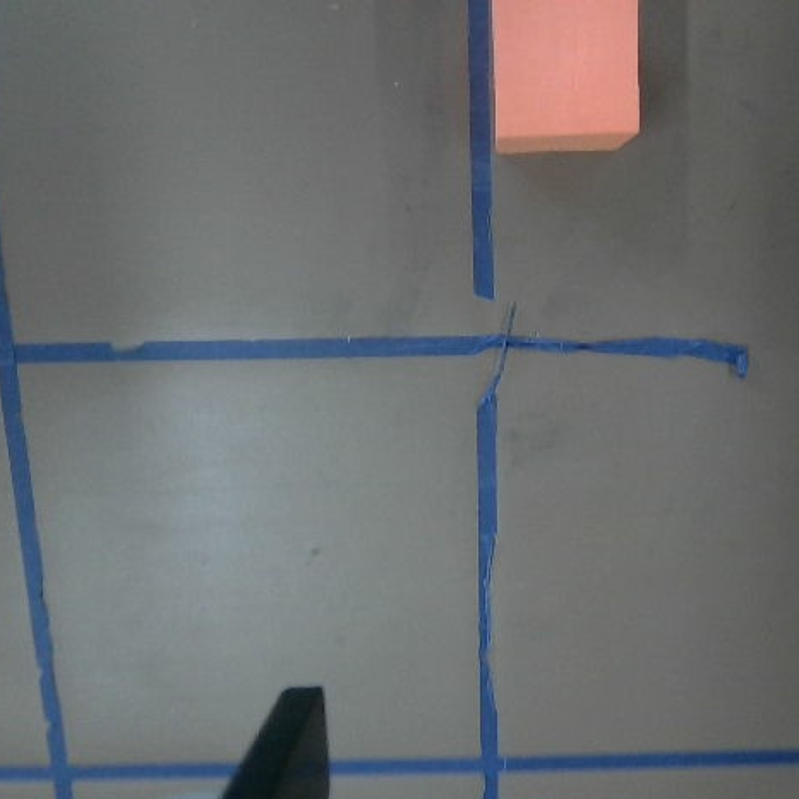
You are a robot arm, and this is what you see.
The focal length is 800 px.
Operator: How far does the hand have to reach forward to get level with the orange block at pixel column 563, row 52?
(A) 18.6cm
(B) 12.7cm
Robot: A
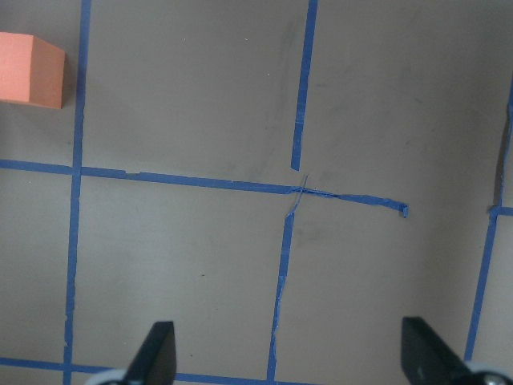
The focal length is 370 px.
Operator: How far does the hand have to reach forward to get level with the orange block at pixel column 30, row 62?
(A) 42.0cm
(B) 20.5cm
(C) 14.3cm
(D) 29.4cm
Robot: B
